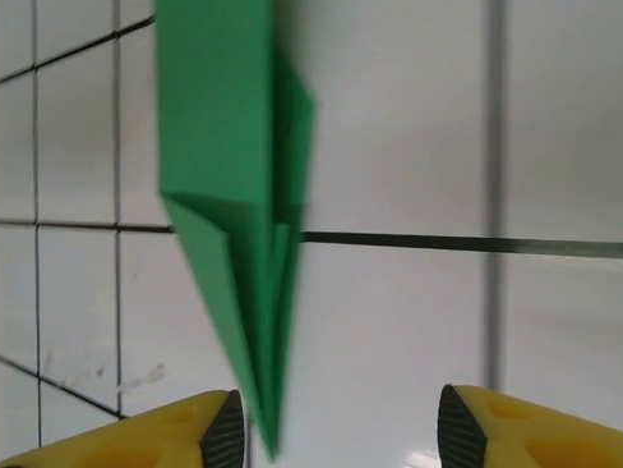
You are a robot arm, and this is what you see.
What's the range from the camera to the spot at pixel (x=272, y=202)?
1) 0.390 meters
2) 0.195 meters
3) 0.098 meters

2

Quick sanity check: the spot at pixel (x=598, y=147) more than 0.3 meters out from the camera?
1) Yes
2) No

2

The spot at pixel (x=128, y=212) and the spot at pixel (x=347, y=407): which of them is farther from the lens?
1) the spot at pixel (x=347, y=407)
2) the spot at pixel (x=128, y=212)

2

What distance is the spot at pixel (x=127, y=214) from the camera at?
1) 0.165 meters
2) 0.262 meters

2

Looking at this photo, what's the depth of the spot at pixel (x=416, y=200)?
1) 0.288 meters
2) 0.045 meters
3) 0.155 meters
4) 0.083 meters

3

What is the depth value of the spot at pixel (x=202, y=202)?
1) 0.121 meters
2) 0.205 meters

2

